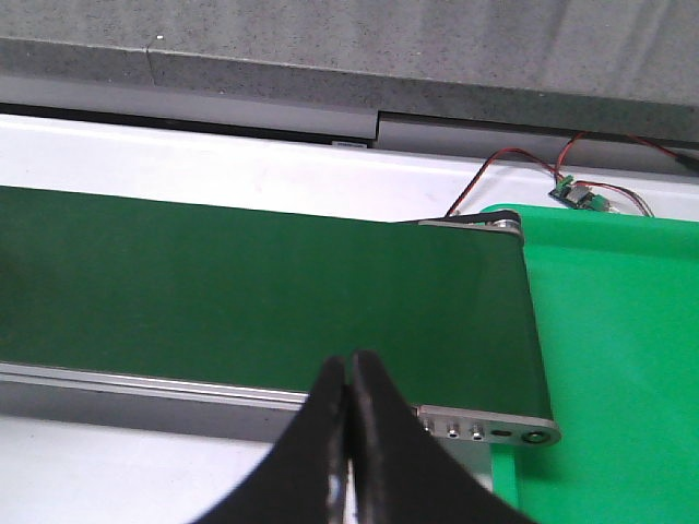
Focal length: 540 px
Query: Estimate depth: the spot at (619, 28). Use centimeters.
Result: Estimated at 60.0 cm.
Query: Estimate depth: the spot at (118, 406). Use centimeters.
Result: Estimated at 33.3 cm.
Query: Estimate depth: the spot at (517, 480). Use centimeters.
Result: Estimated at 34.2 cm.
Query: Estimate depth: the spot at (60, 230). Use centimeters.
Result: Estimated at 38.3 cm.
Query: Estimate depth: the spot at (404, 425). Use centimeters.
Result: Estimated at 8.3 cm.
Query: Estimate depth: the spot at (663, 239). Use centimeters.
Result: Estimated at 47.5 cm.
